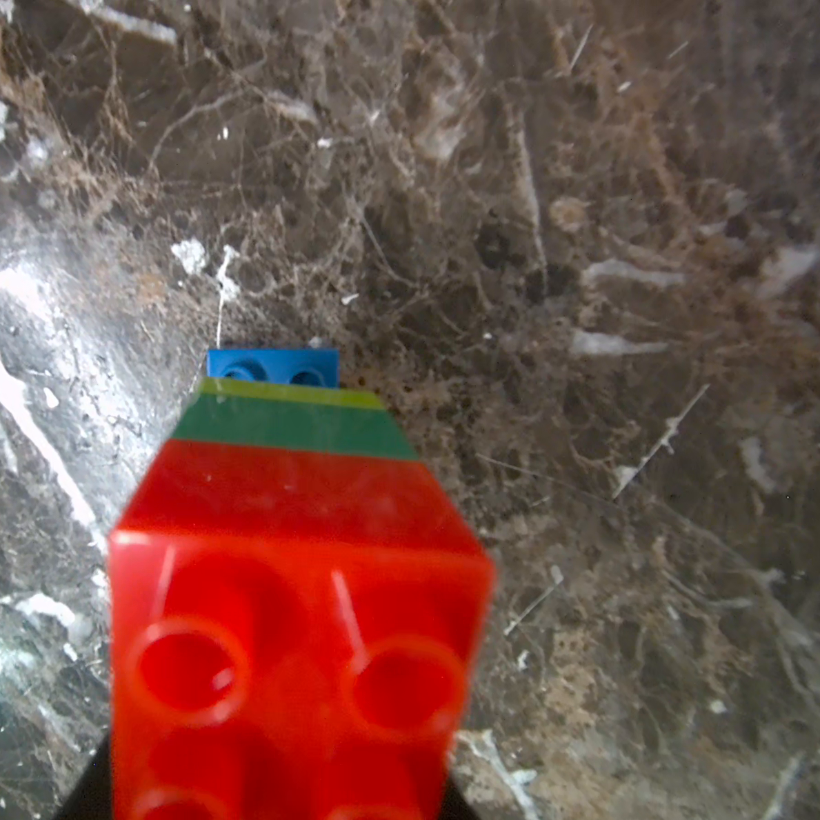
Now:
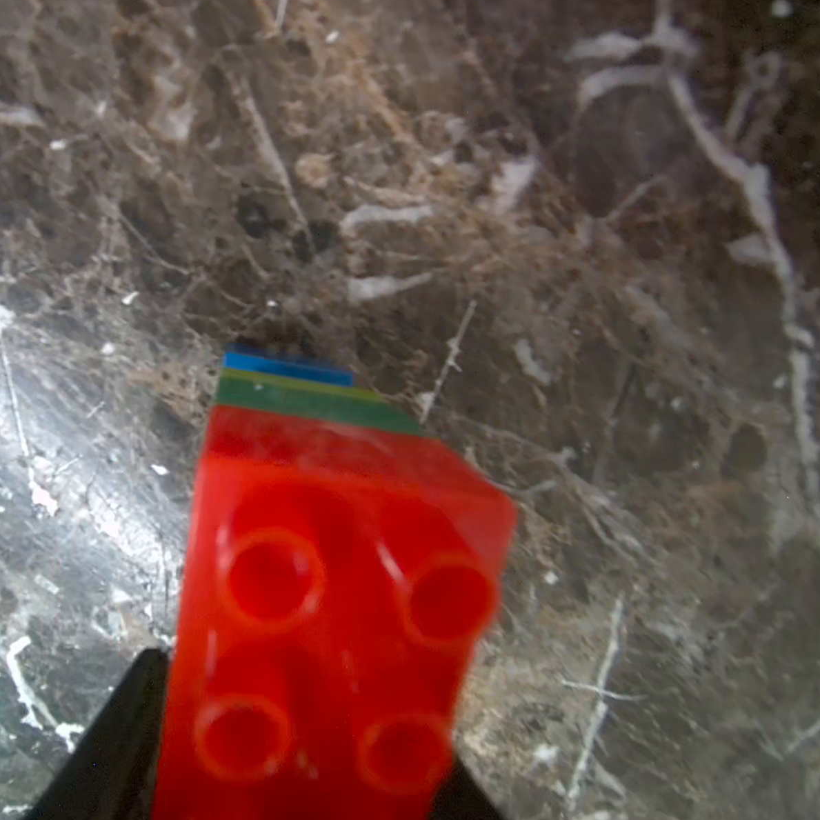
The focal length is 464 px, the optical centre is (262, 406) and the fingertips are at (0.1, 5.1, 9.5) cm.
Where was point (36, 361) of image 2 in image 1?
[246, 337]
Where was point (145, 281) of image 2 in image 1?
[368, 286]
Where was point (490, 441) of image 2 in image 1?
[686, 537]
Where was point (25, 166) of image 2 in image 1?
[289, 156]
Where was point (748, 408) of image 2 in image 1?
out of view
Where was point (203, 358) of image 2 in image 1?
[403, 373]
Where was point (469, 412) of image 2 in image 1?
[670, 499]
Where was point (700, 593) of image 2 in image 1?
out of view
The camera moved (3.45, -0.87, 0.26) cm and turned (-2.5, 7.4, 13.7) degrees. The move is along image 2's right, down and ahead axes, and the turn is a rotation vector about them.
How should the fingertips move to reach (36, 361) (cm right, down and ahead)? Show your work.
Same point in image 1: (246, 337)
Lens distortion: small
Corrected for the turn = (246, 337) rotated by (2.5, -7.4, -13.7) degrees = (167, 328)
Shift in x = 167 - 36 = 131 px
Pixels from centre = 167 - 262 = -95 px
Depth = (focal length × move right - pixels from centre × move ahead) / shift = (464 × 3.45 - (-95) × 0.26) / 131 = (1600.8 - (-24.7)) / 131 = 1625.5 / 131 = 12.4 cm
Right of the camera = (x - centre x) × depth / focal length = (36 - 262) × 12.4 / 464 = -6.0 cm
Down from the camera = (y - centre y) × depth / focal length = (361 - 406) × 12.4 / 464 = -1.2 cm
From the fingertips = (right, down, depth) - fingertips = (-6.0, -1.2, 12.4) - (0.1, 5.1, 9.5) = (-6.1, -6.3, 2.9) cm
Between the fingers? no
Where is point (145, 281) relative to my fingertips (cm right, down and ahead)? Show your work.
Same point in image 1: (368, 286)
Lens distortion: small
Corrected for the turn = (368, 286) rotated by (2.5, -7.4, -13.7) degrees = (274, 252)
Shift in x = 274 - 145 = 129 px
Pixels from centre = 274 - 262 = 12 px
Depth = (focal length × move right - pixels from centre × move ahead) / shift = (464 × 3.45 - 12 × 0.26) / 129 = (1600.8 - 3.12) / 129 = 1597.68 / 129 = 12.4 cm
Right of the camera ≈ -3.1 cm
Down from the camera ≈ -3.1 cm
From the fingertips = (right, down, depth) - fingertips = (-3.1, -3.1, 12.4) - (0.1, 5.1, 9.5) = (-3.2, -8.2, 2.9) cm
Between the fingers? no
